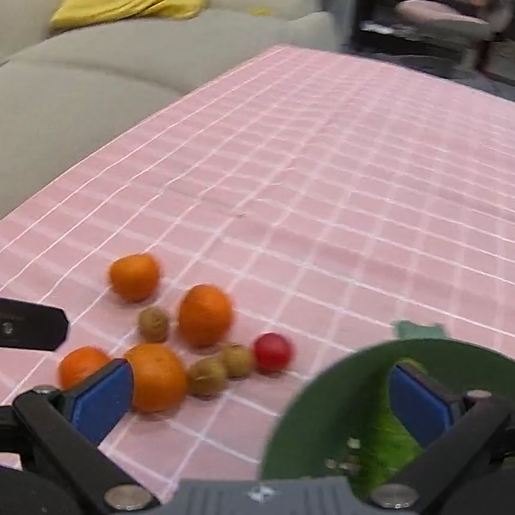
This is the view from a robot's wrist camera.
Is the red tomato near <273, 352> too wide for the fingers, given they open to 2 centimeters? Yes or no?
yes
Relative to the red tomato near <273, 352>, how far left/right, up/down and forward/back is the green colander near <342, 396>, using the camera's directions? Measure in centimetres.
right by 3.9 centimeters, down by 1.3 centimeters and back by 6.5 centimeters
